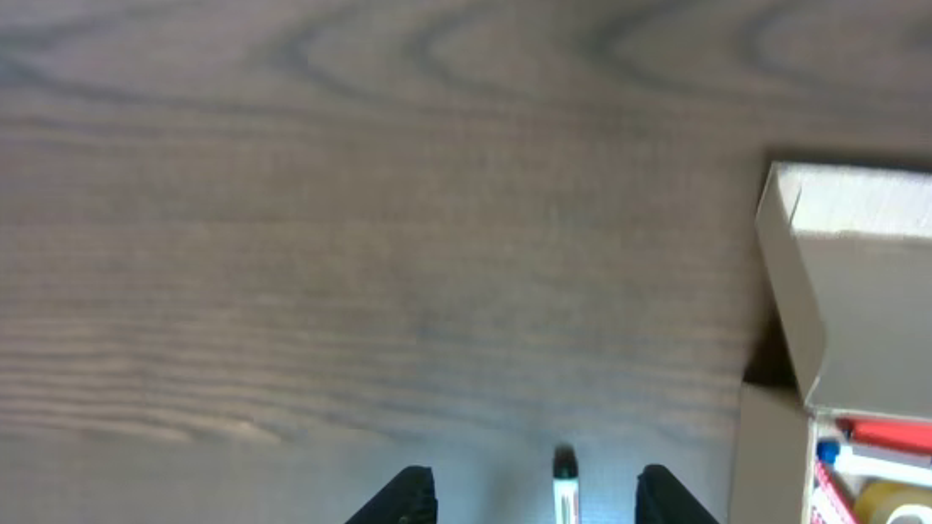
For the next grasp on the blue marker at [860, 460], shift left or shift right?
Right

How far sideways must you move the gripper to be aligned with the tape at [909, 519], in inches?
Right: 8.8 inches

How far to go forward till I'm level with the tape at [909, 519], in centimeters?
15.9 centimeters

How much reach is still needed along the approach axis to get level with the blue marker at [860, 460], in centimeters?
16.0 centimeters

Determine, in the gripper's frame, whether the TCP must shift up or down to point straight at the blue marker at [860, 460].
Down

